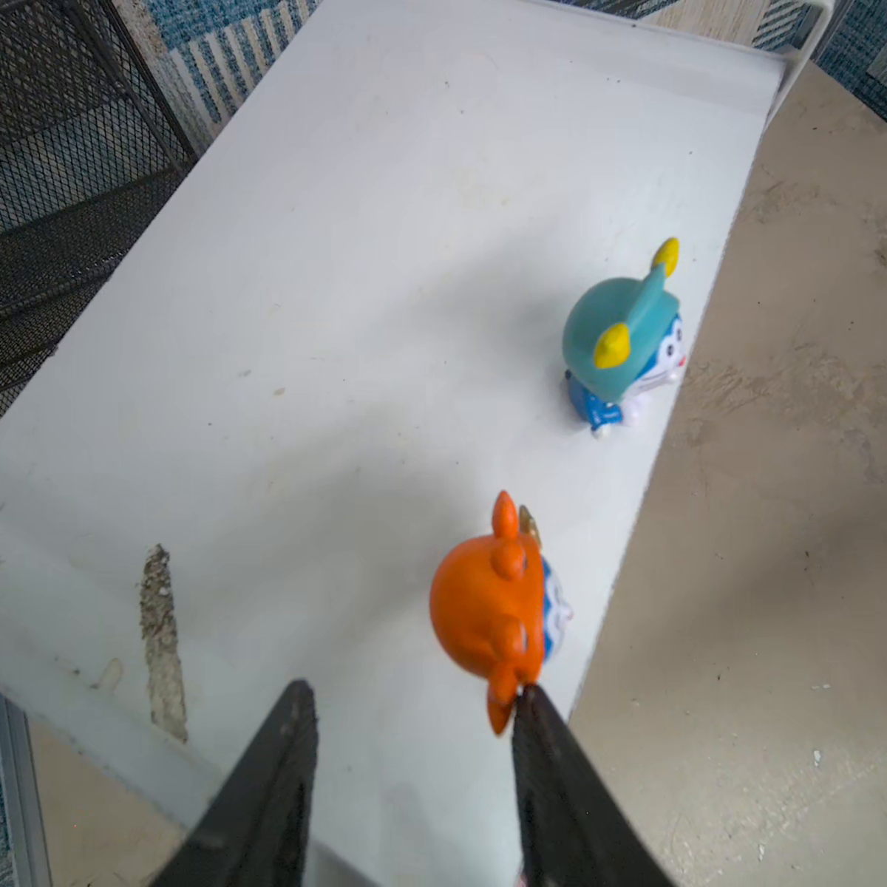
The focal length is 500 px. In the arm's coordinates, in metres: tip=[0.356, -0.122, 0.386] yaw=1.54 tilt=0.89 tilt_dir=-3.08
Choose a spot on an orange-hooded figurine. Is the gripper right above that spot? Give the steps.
Orange-hooded figurine: pixel (501, 614)
Going straight down, the gripper lands at: (431, 703)
Gap right in the image ≈ 0.018 m
Gap up in the image ≈ 0.016 m
Image right, in the arm's axes = (cos(yaw), sin(yaw)) = (cos(1.54), sin(1.54)) = (0.031, 1.000)
Image up, in the arm's axes = (-sin(yaw), cos(yaw)) = (-1.000, 0.031)
Move = gap right · image right + gap up · image up = 0.018 · (0.031, 1.000) + 0.016 · (-1.000, 0.031) = (-0.015, 0.018) m
Goal = tip + move = (0.356, -0.122) + (-0.015, 0.018) = (0.341, -0.104) m
Distance to move = √((-0.015)² + 0.018²) = 0.023 m
Lined up (within 0.02 m)? 0.023 ≥ 0.02, so no
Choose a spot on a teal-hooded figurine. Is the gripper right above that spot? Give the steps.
Teal-hooded figurine: pixel (624, 349)
Going straight down, the gripper lands at: (431, 703)
Gap right in the image ≈ 0.047 m
Gap up in the image ≈ 0.066 m
Image right, in the arm's axes = (cos(yaw), sin(yaw)) = (cos(1.54), sin(1.54)) = (0.031, 1.000)
Image up, in the arm's axes = (-sin(yaw), cos(yaw)) = (-1.000, 0.031)
Move = gap right · image right + gap up · image up = 0.047 · (0.031, 1.000) + 0.066 · (-1.000, 0.031) = (-0.065, 0.049) m
Goal = tip + move = (0.356, -0.122) + (-0.065, 0.049) = (0.291, -0.073) m
Distance to move = √((-0.065)² + 0.049²) = 0.081 m
Lined up (within 0.02 m)? 0.081 ≥ 0.02, so no
